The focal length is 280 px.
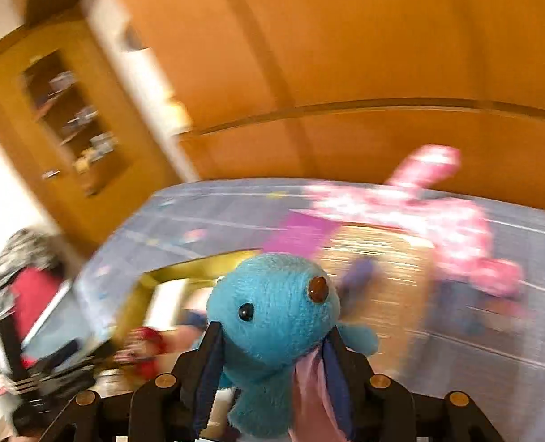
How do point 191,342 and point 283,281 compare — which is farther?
point 191,342

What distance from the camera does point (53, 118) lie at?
1926 millimetres

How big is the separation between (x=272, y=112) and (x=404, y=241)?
44.8 centimetres

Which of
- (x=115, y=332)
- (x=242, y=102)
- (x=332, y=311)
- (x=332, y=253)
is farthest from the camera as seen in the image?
(x=242, y=102)

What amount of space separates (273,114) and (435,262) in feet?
1.552

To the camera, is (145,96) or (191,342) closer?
(191,342)

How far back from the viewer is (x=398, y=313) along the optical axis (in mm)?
195

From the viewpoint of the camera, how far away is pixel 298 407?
0.095 metres

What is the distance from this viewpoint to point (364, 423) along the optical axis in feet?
0.181

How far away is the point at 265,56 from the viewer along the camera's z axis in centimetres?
48.7

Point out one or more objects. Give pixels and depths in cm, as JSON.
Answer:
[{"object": "blue plush toy", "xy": [278, 310], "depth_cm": 9.8}]

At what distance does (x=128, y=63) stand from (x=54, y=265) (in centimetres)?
143.5

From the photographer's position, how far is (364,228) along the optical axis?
27.5 centimetres

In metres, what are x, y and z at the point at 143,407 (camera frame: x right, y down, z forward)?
(-0.035, 0.049, 0.056)

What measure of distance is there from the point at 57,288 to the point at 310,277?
1728 mm

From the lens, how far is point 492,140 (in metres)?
0.327

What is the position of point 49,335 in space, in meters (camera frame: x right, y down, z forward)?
(-1.333, 0.625, 1.129)

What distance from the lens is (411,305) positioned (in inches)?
7.95
